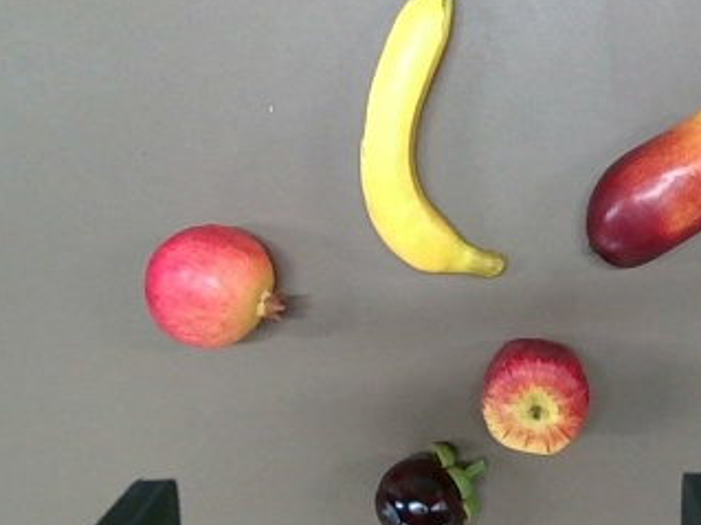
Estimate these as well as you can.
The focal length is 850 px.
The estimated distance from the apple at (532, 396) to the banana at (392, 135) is 182 mm.
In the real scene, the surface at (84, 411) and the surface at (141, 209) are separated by 150 mm, point to point.
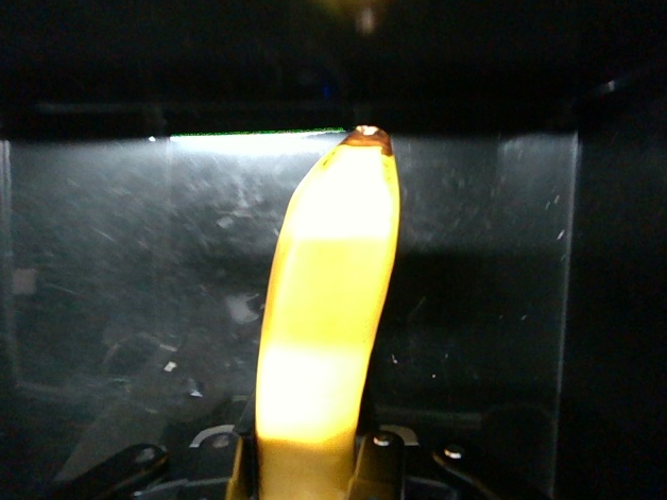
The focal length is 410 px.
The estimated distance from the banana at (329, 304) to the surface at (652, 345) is 104 mm.
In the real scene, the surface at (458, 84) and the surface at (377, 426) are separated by 117 mm, point to point.
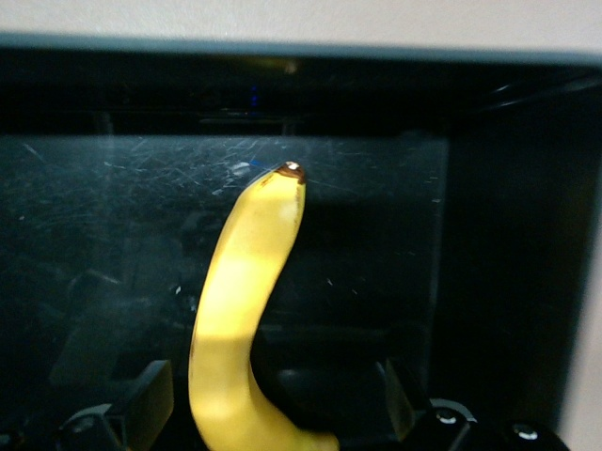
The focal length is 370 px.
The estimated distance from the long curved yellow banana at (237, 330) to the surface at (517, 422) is 130 mm.
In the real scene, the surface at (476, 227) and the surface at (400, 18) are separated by 121 mm, point to point.
